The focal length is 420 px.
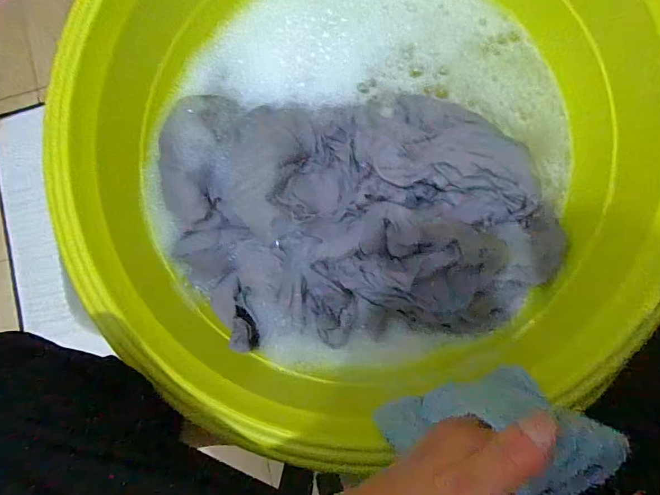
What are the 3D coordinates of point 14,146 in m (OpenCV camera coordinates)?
(-0.604, -0.194, 0.778)

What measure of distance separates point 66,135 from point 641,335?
24.77 inches

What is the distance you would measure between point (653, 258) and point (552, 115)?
0.253 m

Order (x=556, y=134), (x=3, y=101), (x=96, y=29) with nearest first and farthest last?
(x=96, y=29), (x=556, y=134), (x=3, y=101)

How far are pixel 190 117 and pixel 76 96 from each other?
0.140 m

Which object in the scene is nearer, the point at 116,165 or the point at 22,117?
the point at 116,165

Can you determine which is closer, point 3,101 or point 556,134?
point 556,134

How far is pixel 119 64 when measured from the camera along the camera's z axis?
1.720 feet

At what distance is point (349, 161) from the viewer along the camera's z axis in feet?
1.882

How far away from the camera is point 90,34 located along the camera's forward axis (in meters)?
0.485

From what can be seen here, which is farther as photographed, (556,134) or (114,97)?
(556,134)

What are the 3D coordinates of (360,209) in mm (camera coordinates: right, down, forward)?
(41, -52, 572)

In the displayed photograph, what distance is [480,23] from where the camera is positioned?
1.972ft

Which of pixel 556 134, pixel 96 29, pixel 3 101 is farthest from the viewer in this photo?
pixel 3 101

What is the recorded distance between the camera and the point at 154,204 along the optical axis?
601 mm

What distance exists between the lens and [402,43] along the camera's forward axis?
1.998 ft

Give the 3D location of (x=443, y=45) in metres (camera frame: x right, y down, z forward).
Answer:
(0.159, -0.285, 0.604)

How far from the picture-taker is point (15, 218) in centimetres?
78.5

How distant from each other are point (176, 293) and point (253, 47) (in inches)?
14.84

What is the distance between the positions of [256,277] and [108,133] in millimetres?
262

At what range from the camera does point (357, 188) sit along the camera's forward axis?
22.54 inches

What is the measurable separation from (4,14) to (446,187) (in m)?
0.846

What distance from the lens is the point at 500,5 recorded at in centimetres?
59.6
